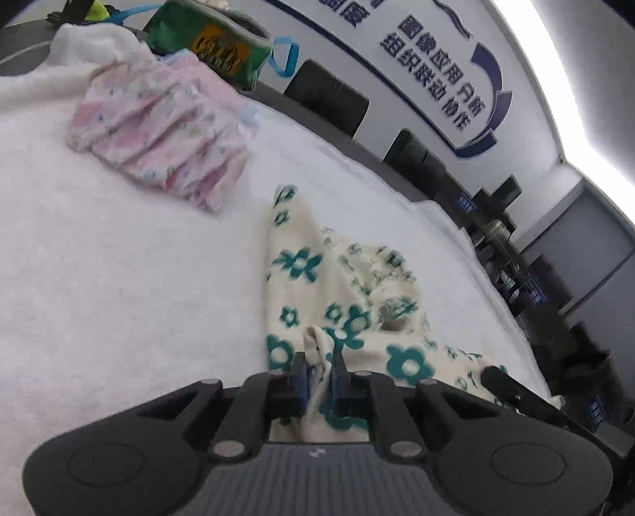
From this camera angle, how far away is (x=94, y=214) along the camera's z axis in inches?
5.58

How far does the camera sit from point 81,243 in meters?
0.124

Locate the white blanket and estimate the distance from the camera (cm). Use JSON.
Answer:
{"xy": [116, 280], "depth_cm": 12.8}

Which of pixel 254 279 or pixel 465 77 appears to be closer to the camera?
pixel 254 279

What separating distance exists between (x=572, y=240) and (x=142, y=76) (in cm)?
463.1

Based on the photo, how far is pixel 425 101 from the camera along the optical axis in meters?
2.519

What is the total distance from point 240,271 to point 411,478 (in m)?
0.166

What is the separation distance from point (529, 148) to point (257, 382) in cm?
428.4

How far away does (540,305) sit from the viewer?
6.114 ft

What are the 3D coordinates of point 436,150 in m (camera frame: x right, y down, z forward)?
(1.263, -1.183, 2.936)

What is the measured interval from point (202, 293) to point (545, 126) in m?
4.366

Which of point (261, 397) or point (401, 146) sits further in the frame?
point (401, 146)

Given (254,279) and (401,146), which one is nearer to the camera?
(254,279)

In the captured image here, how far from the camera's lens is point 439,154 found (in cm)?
297.0

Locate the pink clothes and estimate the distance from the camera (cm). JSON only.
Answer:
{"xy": [165, 122], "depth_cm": 19.5}

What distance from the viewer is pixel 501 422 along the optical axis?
56 mm

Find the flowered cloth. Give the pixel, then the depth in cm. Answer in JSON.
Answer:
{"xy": [343, 288], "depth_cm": 19.5}

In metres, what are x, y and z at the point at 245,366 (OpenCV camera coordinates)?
(-0.037, 0.055, 0.144)

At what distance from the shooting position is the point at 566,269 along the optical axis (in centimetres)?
304.8

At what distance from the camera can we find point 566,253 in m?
3.089
